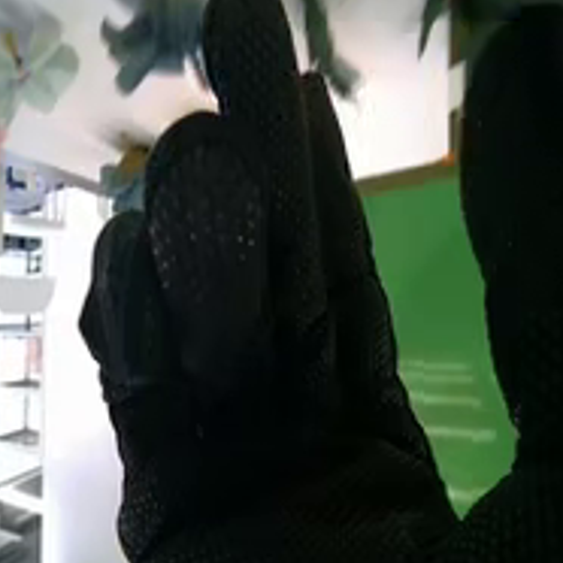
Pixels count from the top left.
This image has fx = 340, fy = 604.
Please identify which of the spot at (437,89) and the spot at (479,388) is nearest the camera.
the spot at (437,89)

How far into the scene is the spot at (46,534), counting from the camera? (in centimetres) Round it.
308 cm

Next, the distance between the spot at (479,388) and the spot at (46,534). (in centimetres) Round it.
355 cm

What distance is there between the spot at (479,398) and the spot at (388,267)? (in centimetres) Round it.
36 cm

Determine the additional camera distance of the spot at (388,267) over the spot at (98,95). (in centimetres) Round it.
100 cm

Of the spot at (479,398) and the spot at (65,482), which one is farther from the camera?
the spot at (65,482)

